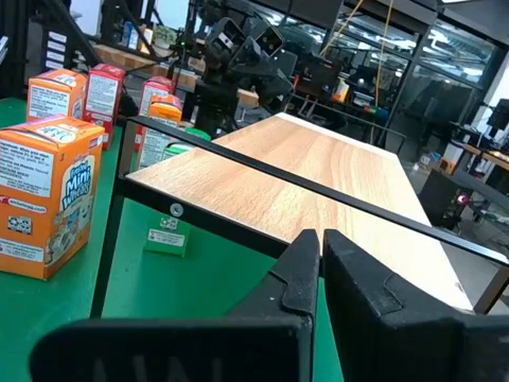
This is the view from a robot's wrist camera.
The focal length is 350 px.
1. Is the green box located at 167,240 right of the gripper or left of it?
left
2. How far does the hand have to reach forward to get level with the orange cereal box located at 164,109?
39.5 centimetres or so.
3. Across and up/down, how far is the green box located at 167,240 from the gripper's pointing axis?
It's 14.2 centimetres left and 12.0 centimetres down.
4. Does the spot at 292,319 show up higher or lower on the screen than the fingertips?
In the shot, the spot at 292,319 appears lower than the fingertips.
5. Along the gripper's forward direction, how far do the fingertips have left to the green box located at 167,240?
22.1 centimetres more.
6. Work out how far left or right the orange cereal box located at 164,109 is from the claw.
Just about 19.1 centimetres left.
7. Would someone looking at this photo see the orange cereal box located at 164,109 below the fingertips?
No.
